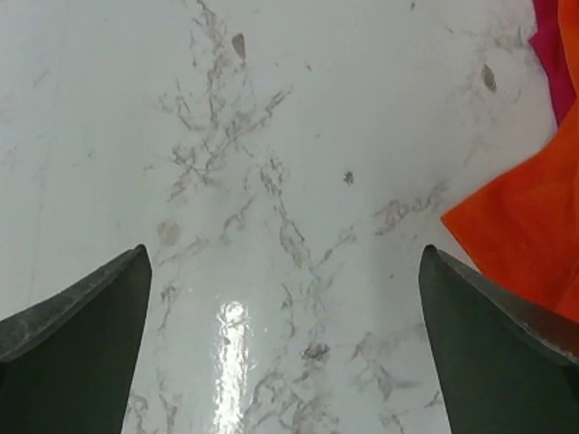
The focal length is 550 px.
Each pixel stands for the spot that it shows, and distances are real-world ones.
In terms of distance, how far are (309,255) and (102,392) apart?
6.19 inches

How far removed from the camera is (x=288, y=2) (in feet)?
0.942

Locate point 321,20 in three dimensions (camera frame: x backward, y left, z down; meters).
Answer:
(-0.280, -0.017, -0.102)

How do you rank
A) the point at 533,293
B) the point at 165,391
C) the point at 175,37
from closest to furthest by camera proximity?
the point at 533,293 < the point at 165,391 < the point at 175,37

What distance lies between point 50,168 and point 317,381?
188 millimetres

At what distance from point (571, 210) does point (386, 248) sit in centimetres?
7.9

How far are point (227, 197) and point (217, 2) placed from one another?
0.111 metres

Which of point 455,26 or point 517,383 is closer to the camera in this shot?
point 517,383

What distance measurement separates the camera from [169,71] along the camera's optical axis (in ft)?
0.981

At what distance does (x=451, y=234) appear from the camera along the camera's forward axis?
248 millimetres

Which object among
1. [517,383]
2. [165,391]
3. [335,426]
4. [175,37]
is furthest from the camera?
[175,37]

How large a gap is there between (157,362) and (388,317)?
116mm

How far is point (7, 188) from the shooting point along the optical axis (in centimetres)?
31.5

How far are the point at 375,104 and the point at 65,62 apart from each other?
185 mm

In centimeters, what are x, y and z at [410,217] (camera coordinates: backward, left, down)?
(-25.4, -5.6, 0.0)

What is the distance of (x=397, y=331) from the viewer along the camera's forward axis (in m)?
0.249

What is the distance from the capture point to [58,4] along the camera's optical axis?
0.327 metres

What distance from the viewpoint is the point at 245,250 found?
0.895ft

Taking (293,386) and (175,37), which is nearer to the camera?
(293,386)

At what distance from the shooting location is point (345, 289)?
257mm

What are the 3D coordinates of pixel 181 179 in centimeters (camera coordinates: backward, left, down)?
(-28.7, 5.7, -2.0)

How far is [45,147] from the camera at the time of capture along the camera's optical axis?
12.32 inches

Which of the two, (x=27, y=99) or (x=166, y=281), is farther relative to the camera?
(x=27, y=99)
